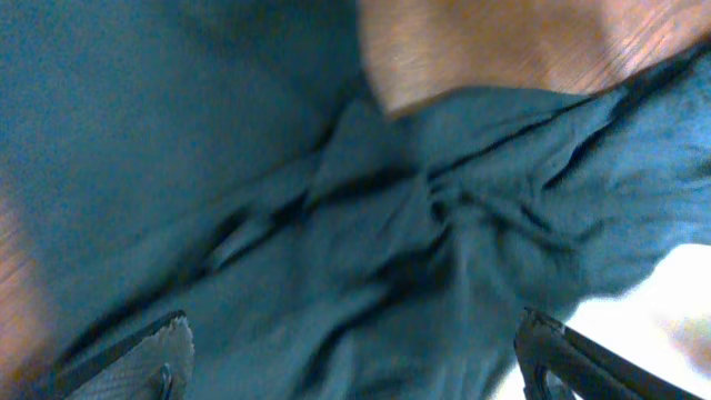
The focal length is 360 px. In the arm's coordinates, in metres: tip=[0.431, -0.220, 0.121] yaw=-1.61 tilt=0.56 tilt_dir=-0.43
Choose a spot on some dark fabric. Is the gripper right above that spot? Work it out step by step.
Dark fabric: pixel (351, 239)
Spot straight below the gripper: (305, 268)
Gap right in the image: about 0.028 m
Gap up in the image: about 0.018 m
Image right, in the arm's axes = (cos(yaw), sin(yaw)) = (cos(-1.61), sin(-1.61)) = (-0.039, -0.999)
Image up, in the arm's axes = (-sin(yaw), cos(yaw)) = (0.999, -0.039)
Move = gap right * image right + gap up * image up = 0.028 * (-0.039, -0.999) + 0.018 * (0.999, -0.039) = (0.017, -0.029) m
New position = tip + move = (0.431, -0.220) + (0.017, -0.029) = (0.448, -0.249) m
Distance to move = sqrt(0.017^2 + (-0.029)^2) = 0.034 m
Lined up (within 0.02 m)? 0.034 >= 0.02, so no
